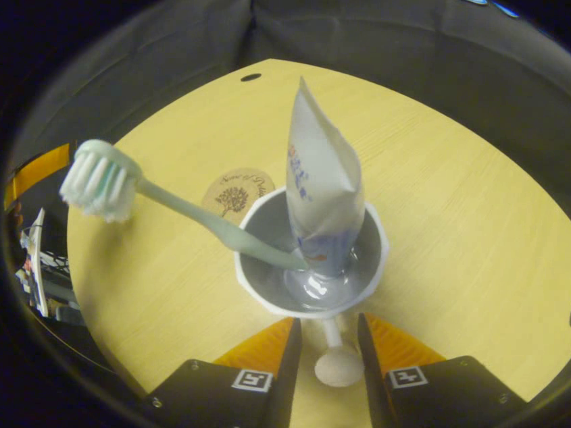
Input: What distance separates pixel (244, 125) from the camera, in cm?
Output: 34.6 centimetres
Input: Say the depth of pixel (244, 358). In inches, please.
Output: 3.4 inches
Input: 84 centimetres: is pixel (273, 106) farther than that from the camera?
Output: no
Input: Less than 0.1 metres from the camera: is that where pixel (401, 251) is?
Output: no
